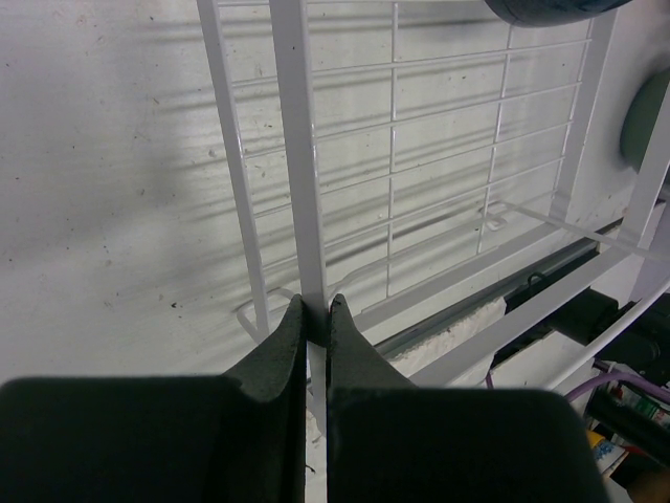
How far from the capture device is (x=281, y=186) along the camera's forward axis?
8.66 inches

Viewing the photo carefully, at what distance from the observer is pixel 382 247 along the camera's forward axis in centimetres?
28.9

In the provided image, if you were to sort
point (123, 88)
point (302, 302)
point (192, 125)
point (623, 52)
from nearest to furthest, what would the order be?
point (302, 302) < point (123, 88) < point (192, 125) < point (623, 52)

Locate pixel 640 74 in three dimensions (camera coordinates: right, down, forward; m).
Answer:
(0.311, -0.187, 0.420)

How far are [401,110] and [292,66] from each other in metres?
0.163

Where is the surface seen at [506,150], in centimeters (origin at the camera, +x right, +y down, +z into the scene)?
(13.5, -8.6, 33.3)

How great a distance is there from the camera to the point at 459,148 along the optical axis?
29.7 cm

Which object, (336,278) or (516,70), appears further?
(516,70)

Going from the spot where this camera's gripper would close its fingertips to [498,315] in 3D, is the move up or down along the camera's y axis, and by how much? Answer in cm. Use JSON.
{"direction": "down", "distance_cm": 4.0}

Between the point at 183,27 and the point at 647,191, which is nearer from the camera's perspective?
the point at 183,27

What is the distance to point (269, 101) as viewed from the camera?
19.8 cm

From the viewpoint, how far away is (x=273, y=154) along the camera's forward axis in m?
0.210

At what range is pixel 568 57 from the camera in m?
0.334

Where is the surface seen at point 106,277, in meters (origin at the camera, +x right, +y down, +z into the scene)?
(-0.108, 0.010, 0.185)

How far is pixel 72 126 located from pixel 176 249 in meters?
0.068

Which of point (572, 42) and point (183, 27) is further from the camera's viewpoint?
point (572, 42)

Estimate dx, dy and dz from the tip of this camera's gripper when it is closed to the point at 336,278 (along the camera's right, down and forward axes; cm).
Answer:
(0.5, -0.9, 12.6)

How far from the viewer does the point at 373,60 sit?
0.223m

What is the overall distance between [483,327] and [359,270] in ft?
0.656

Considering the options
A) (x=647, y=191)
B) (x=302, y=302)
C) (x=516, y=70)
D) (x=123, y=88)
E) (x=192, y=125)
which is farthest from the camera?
(x=516, y=70)

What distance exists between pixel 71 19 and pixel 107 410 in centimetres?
16.5

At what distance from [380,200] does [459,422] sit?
24.3 centimetres

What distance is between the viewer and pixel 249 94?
7.50 inches

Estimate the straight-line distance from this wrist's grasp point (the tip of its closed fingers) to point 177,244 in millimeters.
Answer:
93

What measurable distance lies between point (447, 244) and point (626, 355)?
0.739 feet

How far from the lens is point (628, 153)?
1.522ft

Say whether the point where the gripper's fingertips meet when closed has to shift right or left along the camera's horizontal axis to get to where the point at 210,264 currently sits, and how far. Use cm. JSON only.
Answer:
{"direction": "left", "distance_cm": 6.0}
